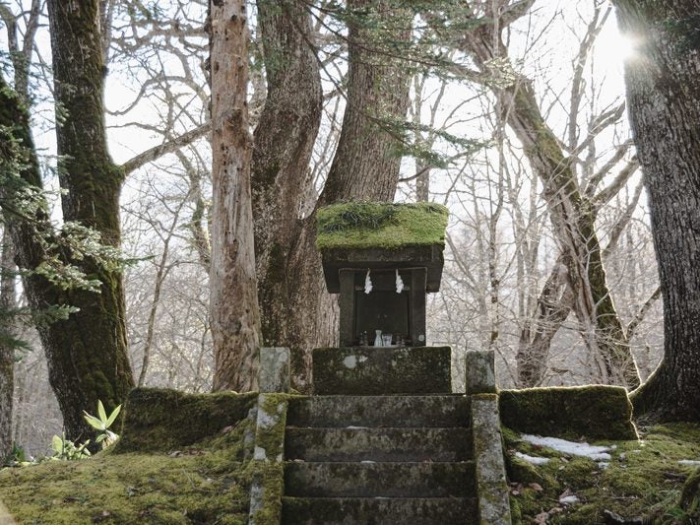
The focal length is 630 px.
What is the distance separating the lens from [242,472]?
14.8 feet

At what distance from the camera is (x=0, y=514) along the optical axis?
3893 millimetres

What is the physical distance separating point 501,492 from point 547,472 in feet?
2.26

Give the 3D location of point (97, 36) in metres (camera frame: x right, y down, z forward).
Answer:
(-3.54, -3.17, 8.94)

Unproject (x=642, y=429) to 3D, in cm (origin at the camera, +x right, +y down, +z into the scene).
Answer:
(249, 143, 533)

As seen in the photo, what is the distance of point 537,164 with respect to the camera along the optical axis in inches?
459

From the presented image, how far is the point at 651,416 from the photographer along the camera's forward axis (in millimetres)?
5694

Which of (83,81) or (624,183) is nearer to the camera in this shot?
(83,81)

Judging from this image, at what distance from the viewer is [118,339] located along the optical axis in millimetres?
7873

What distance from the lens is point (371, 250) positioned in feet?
18.2

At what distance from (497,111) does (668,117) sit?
730 centimetres

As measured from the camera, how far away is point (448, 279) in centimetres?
2137

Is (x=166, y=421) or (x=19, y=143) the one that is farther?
(x=19, y=143)

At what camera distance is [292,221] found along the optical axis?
898cm

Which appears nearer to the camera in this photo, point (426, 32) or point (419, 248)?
point (419, 248)

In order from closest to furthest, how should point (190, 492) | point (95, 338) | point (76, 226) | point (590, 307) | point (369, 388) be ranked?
point (190, 492), point (369, 388), point (76, 226), point (95, 338), point (590, 307)

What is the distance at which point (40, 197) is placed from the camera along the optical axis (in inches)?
241

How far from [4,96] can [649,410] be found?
7986 millimetres

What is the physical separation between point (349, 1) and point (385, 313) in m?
5.61

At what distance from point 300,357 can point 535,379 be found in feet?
18.2

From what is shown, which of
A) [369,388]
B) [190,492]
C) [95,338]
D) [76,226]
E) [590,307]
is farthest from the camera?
[590,307]

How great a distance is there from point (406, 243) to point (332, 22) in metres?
4.20

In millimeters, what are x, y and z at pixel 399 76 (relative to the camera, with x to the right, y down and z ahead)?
(706, -2666, 9028)
